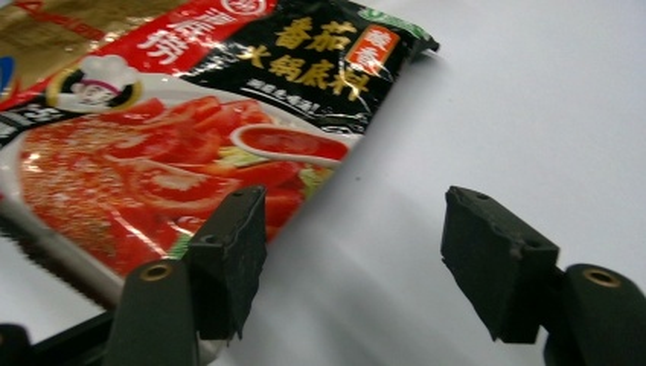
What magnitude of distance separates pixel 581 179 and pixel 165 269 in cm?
19.2

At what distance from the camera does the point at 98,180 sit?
0.11m

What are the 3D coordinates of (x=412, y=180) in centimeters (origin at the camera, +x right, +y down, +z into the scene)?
(4.4, -0.1, 16.3)

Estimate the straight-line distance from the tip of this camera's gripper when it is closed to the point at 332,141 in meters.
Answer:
0.04

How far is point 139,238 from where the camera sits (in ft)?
0.34

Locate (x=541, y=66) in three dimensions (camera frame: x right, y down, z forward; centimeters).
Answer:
(14.8, -7.9, 22.2)

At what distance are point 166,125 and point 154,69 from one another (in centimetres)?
4.5

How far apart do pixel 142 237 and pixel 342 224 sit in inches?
3.12

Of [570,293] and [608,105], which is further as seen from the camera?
[608,105]

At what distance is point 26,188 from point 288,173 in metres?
0.09

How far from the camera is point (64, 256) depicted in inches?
4.23

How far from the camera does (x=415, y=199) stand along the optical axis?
15.7 cm

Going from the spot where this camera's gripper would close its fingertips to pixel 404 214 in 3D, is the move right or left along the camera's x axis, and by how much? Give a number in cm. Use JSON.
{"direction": "right", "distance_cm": 2.9}

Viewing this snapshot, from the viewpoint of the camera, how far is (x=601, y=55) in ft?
0.76

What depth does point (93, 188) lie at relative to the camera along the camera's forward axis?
112 mm

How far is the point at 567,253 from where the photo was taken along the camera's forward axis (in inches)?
5.58

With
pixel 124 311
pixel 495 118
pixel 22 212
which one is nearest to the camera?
pixel 124 311

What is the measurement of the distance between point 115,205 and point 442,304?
123mm

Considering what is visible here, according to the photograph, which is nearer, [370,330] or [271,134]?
[370,330]

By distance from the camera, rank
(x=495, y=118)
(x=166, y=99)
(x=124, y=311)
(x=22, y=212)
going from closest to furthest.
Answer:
(x=124, y=311), (x=22, y=212), (x=166, y=99), (x=495, y=118)

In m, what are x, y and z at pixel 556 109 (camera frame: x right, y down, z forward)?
(0.140, -0.044, 0.197)

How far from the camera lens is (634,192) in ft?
0.53

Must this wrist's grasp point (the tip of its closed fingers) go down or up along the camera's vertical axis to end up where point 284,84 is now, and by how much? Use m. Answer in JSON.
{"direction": "up", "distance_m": 0.057}

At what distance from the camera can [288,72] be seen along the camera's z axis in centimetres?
17.6

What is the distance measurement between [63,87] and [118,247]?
0.330 ft

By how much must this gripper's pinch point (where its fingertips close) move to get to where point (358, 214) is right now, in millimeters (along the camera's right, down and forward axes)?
(8, 8, 39)

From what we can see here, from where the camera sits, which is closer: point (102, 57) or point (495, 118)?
point (102, 57)
